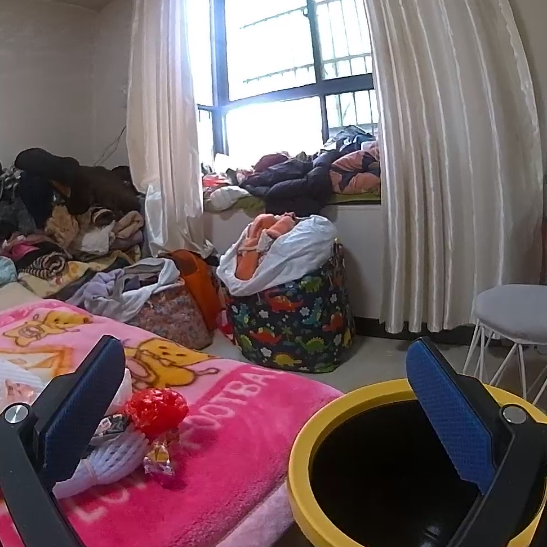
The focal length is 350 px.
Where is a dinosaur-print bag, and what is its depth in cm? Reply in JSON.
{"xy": [295, 326], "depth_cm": 129.2}
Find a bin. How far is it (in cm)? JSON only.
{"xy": [379, 499], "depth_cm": 34.9}
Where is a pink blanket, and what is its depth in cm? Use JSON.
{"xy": [145, 529], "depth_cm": 19.9}
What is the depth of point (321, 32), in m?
2.188
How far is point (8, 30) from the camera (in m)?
1.738
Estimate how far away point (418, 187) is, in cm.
123.4
